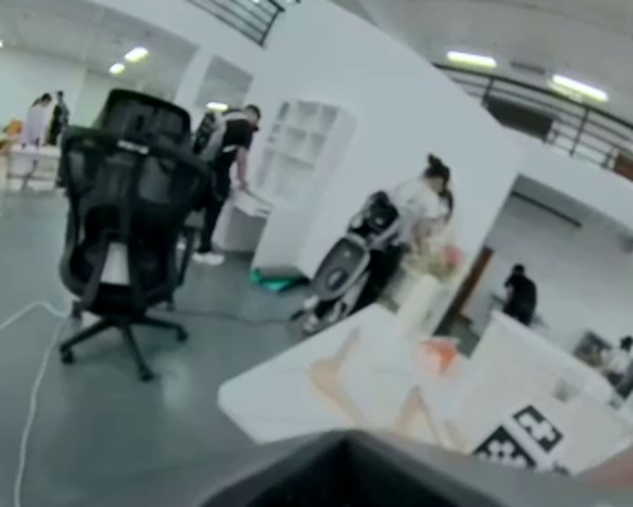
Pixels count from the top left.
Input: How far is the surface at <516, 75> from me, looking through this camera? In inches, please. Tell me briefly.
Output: From where the picture was taken, the surface at <516, 75> is about 179.7 inches away.
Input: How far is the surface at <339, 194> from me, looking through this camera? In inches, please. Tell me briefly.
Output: From where the picture was taken, the surface at <339, 194> is about 112.0 inches away.
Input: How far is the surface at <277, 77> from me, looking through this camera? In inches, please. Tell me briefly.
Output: From where the picture was taken, the surface at <277, 77> is about 140.8 inches away.
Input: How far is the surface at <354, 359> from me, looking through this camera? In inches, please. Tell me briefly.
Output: From where the picture was taken, the surface at <354, 359> is about 22.6 inches away.
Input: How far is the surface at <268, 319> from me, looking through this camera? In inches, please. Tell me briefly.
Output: From where the picture was taken, the surface at <268, 319> is about 82.1 inches away.
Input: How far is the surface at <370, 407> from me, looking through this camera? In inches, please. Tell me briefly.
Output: From where the picture was taken, the surface at <370, 407> is about 17.3 inches away.
